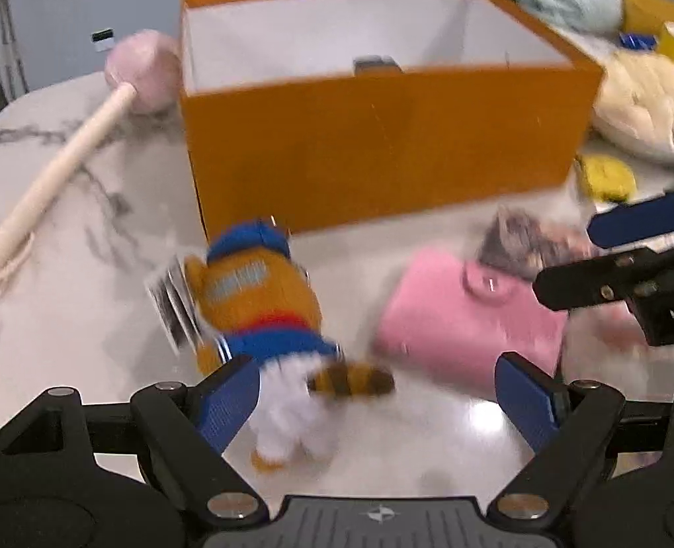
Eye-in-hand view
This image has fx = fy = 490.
The picture puts pixel [217, 321] at a depth of 23.4cm.
Between pixel [320, 402] and pixel [217, 321], the distance is 7.0cm.
The estimated depth of pixel [446, 413] from the camera is 25.5cm.
